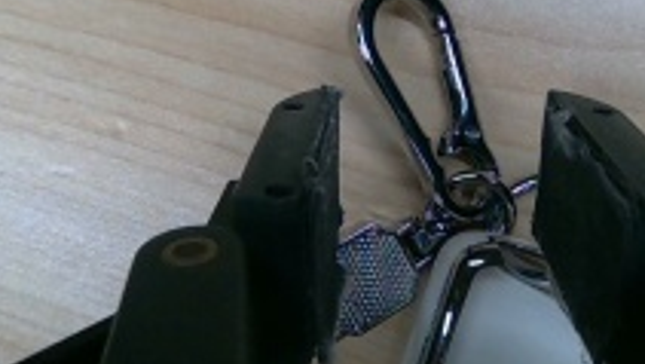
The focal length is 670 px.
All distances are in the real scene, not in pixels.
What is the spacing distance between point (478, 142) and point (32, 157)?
8.3cm

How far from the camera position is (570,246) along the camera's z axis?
86 mm

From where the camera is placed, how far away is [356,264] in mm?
120

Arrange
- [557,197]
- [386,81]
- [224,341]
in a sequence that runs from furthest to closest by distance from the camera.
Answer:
1. [386,81]
2. [557,197]
3. [224,341]

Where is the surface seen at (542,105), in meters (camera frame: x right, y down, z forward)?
(0.042, -0.015, 0.124)

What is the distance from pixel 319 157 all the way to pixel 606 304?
0.127ft

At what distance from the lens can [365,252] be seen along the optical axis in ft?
0.393

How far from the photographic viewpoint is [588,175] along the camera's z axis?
0.262ft

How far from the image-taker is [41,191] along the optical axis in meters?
0.130

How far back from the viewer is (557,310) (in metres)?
0.102

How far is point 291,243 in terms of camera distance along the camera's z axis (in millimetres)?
75

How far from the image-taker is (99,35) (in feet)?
0.413

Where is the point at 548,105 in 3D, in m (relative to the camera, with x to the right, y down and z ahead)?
(0.033, -0.011, 0.093)

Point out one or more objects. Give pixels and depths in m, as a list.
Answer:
- carabiner clip (414, 71): 0.124 m

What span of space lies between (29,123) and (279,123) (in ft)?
0.204

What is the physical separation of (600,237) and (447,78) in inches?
2.05

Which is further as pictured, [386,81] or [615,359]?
[386,81]
